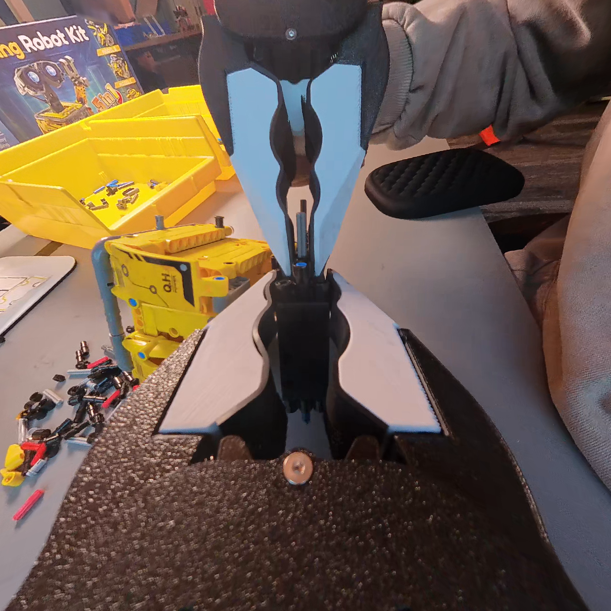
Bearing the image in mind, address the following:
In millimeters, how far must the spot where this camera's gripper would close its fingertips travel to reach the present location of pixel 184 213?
324

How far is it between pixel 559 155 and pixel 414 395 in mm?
2520

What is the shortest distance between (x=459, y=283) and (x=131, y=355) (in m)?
0.26

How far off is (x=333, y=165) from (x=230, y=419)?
11.3 centimetres

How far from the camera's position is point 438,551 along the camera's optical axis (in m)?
0.04

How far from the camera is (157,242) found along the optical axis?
13.4cm

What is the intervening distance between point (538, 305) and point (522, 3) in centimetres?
24.9

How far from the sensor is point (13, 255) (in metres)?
0.39

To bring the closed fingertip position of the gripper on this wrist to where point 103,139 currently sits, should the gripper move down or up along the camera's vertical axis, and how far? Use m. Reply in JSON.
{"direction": "up", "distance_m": 0.282}

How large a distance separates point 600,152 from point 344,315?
208 mm

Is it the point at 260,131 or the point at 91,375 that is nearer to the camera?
the point at 260,131

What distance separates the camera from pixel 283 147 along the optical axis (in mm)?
141

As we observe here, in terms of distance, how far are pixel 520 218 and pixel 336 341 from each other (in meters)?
0.42

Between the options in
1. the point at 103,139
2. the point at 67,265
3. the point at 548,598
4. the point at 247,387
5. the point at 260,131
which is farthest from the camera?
the point at 103,139

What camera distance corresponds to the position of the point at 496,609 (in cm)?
3.7

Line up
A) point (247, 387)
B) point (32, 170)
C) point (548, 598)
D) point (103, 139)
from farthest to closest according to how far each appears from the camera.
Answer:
point (103, 139)
point (32, 170)
point (247, 387)
point (548, 598)

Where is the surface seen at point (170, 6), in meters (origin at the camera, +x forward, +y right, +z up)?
(3.002, -1.582, 3.501)

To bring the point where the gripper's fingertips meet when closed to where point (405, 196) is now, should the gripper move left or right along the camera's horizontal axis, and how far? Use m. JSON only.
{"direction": "right", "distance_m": 0.120}

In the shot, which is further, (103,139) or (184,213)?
(103,139)

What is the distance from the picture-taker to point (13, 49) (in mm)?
402

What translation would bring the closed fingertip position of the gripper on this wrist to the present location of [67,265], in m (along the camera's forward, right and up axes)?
(0.190, -0.317, 0.039)

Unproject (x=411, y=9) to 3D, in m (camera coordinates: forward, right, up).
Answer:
(0.197, 0.081, 0.227)

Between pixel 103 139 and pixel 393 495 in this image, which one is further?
pixel 103 139

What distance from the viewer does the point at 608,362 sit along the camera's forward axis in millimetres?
141

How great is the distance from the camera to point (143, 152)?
444mm

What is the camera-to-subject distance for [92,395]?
0.679 feet

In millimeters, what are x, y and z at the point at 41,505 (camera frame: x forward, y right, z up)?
(166, -171, -129)
